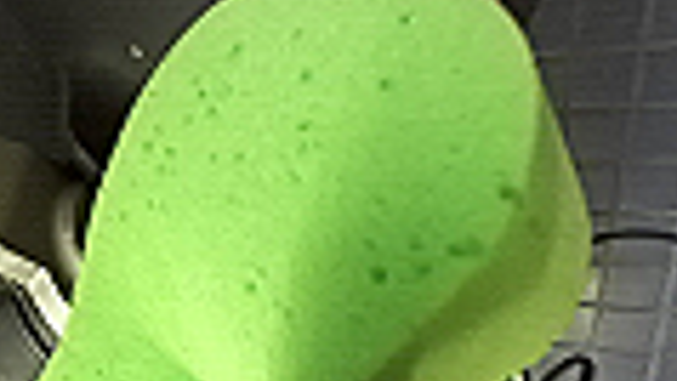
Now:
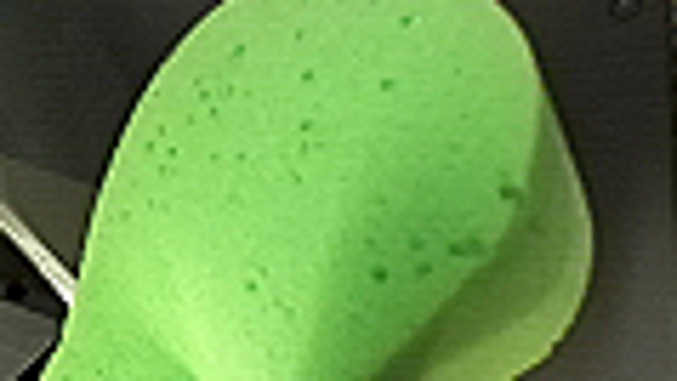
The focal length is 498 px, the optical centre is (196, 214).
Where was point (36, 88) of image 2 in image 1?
out of view
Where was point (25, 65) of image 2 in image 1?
out of view
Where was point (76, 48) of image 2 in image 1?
out of view
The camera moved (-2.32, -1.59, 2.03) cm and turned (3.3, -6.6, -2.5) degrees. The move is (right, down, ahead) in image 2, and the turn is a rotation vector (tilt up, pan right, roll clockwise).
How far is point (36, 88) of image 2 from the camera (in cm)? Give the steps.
In image 1: out of view, so can't triangulate
Depth by eye: about 38.8 cm
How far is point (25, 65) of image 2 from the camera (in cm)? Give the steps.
In image 1: out of view, so can't triangulate
Depth by eye: about 39.4 cm
